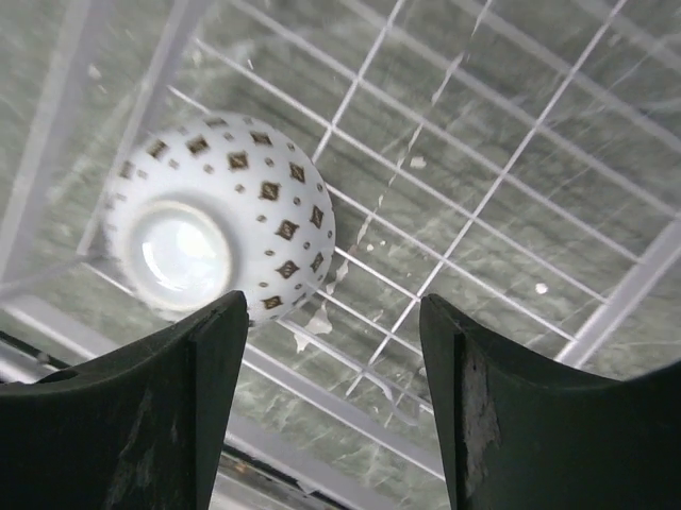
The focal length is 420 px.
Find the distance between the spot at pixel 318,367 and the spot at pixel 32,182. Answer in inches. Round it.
That's roughly 9 inches.
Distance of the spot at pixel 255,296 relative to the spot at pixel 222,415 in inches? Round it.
Roughly 3 inches in a straight line.
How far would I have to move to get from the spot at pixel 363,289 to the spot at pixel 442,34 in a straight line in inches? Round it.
I get 6 inches.
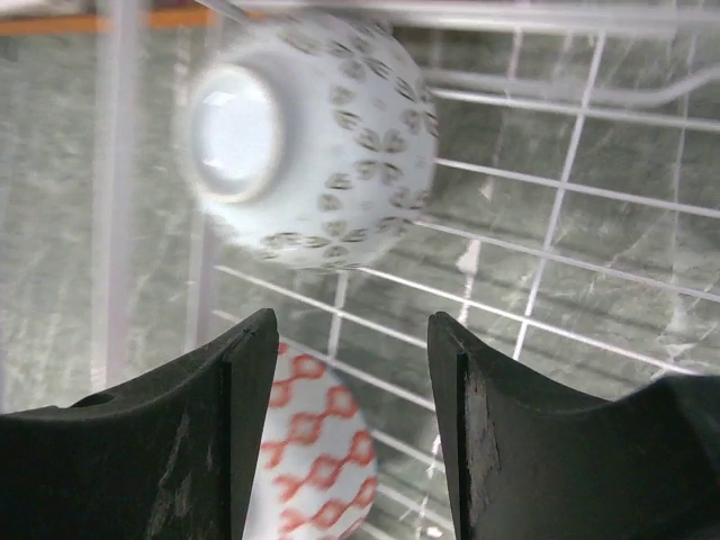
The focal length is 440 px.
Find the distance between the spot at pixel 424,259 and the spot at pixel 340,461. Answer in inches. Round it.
That's roughly 4 inches.
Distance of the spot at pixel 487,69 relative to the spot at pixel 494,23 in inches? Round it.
Roughly 2 inches in a straight line.
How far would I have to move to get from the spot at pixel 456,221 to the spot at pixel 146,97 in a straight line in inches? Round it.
I get 10 inches.
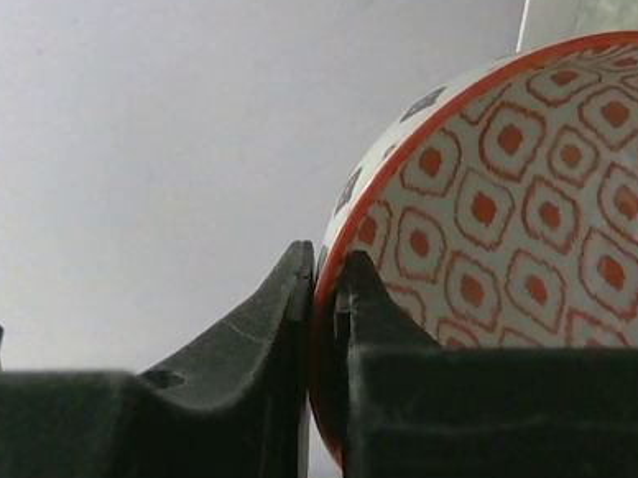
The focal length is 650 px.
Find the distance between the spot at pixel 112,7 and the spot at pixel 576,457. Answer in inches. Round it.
That's roughly 24 inches.
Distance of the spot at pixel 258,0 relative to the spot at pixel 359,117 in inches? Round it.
Roughly 6 inches in a straight line.
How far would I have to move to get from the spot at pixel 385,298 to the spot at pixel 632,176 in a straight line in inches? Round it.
I get 4 inches.
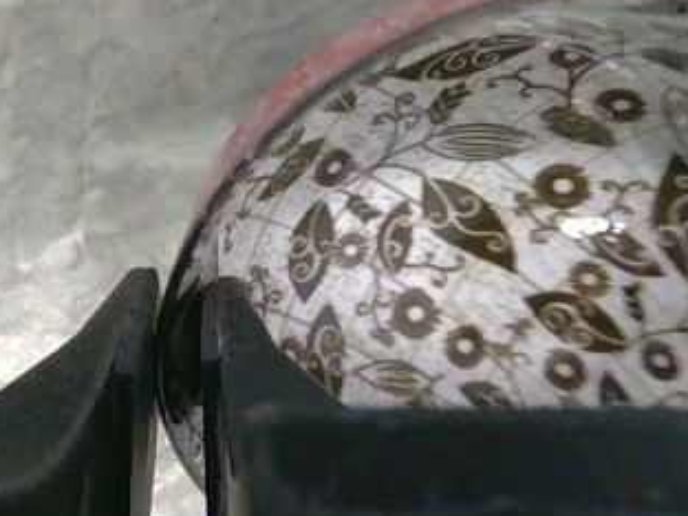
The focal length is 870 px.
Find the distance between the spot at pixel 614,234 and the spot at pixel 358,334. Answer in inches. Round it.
That's roughly 2 inches.
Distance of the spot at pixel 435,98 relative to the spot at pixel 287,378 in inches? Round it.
Roughly 4 inches in a straight line.
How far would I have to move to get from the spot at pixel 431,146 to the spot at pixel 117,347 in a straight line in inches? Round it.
I get 4 inches.
